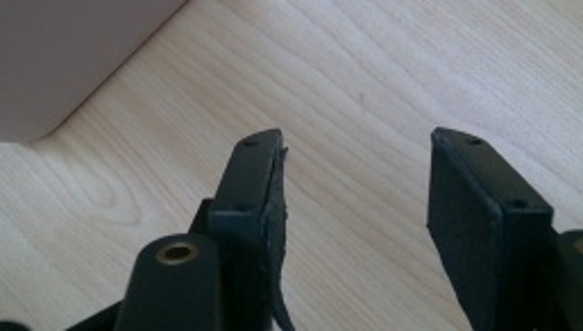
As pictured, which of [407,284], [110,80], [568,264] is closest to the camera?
[568,264]

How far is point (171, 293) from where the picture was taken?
6.2cm

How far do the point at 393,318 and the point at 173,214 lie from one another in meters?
0.10

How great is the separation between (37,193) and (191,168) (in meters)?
0.07

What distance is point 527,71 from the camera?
8.32 inches

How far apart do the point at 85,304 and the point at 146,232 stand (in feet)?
0.12

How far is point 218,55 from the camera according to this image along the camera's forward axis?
0.22 m

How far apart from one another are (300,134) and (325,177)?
0.071ft

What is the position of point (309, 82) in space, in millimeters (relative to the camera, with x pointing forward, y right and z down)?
(218, 8, -37)

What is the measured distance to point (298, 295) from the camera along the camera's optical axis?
20.5 cm

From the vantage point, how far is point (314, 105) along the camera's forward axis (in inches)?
8.51

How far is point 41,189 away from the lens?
0.22 metres

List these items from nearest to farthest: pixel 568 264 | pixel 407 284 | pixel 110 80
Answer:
pixel 568 264
pixel 407 284
pixel 110 80

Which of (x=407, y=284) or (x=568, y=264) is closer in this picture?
(x=568, y=264)

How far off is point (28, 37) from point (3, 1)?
0.79 inches

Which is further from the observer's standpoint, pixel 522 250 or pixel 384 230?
pixel 384 230

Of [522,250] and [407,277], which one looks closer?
[522,250]

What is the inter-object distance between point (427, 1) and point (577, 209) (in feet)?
0.37

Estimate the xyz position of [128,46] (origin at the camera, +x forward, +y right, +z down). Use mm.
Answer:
(214, -70, -52)

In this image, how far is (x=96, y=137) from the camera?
221mm

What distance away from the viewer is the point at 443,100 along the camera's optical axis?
21.2 centimetres

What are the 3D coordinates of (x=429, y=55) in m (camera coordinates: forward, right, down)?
(0.216, 0.062, -0.049)

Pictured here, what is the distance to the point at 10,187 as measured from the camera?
220mm
